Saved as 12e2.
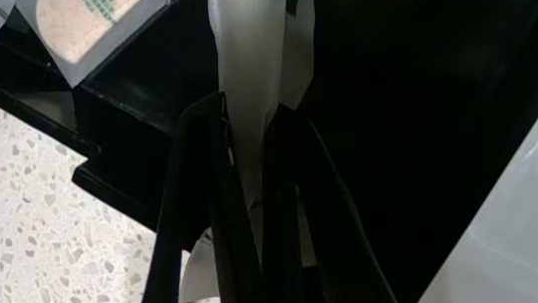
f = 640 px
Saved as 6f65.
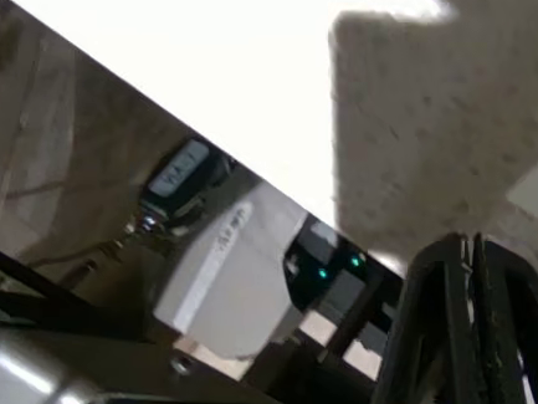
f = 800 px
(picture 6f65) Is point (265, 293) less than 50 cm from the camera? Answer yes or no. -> No
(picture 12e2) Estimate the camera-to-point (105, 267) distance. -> 22.1 cm
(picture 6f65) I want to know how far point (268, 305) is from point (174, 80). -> 89.1 cm
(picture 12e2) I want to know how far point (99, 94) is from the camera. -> 18.9 cm
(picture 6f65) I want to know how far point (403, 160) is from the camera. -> 17.8 cm
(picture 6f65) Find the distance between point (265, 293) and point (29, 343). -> 72.6 cm
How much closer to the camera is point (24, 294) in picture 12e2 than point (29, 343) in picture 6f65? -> 11.2 cm
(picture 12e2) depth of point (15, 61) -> 18.5 cm
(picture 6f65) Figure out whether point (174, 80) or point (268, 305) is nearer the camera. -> Point (174, 80)
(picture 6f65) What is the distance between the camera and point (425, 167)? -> 17.6 cm
